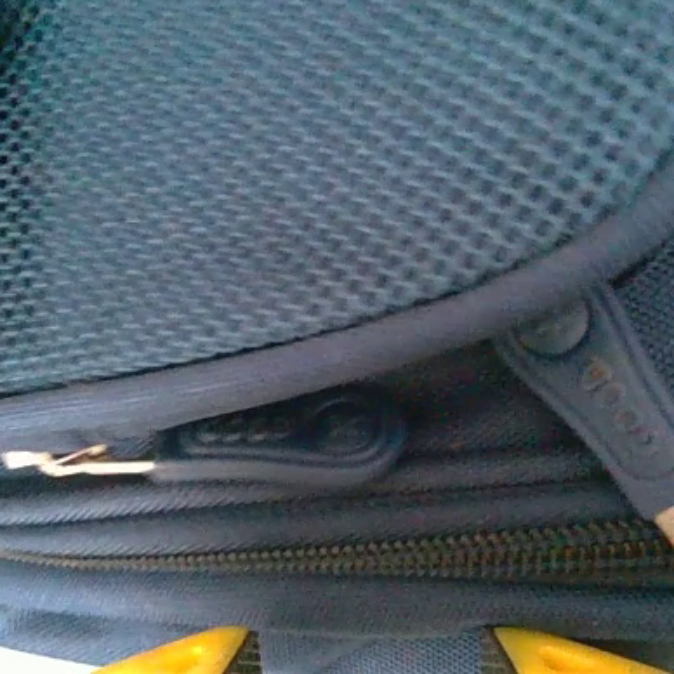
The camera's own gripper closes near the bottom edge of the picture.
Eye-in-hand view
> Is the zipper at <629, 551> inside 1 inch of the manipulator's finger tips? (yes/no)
no
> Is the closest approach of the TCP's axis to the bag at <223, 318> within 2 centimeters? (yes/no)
no
